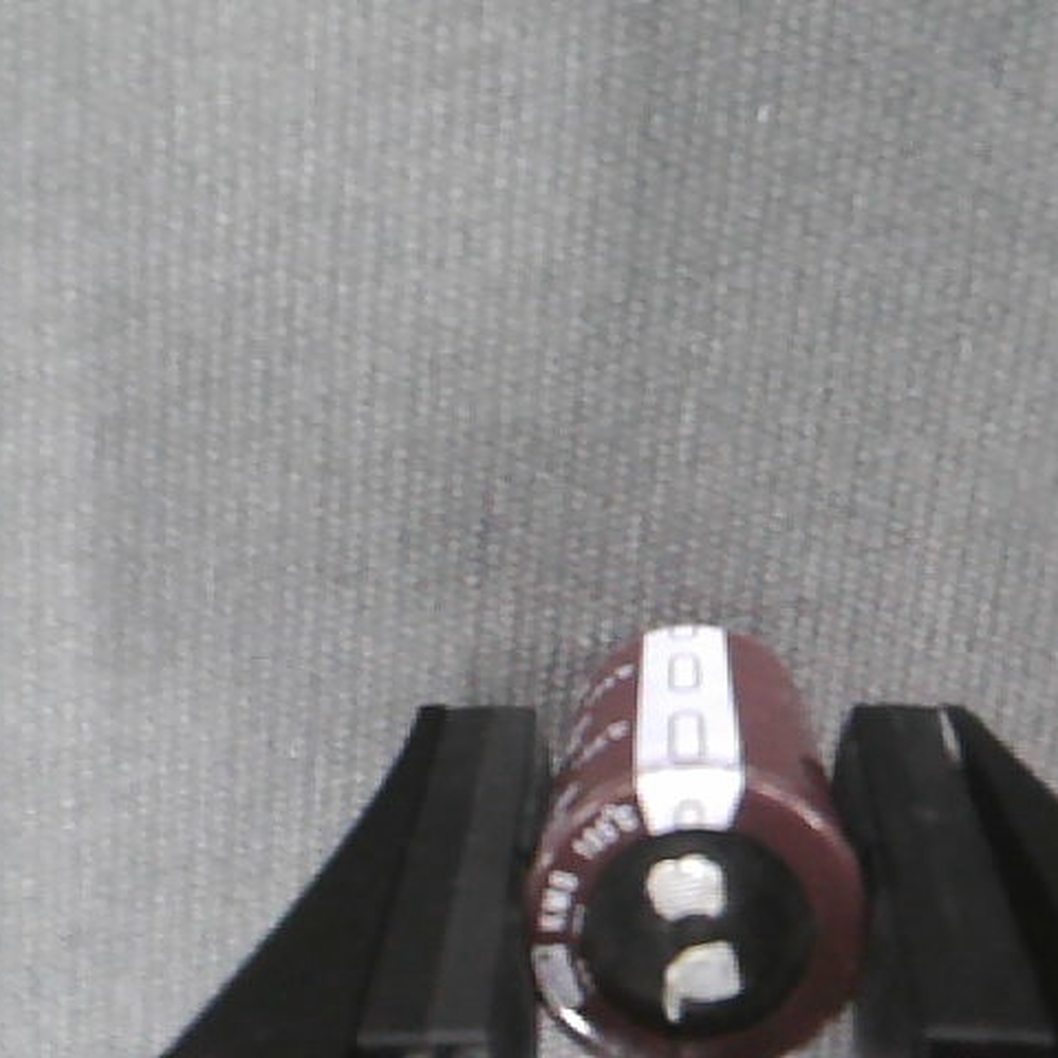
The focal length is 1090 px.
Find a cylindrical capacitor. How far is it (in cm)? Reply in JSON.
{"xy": [695, 880], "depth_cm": 8.6}
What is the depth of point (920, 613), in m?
0.130
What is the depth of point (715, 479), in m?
0.127
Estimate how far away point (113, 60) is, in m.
0.116
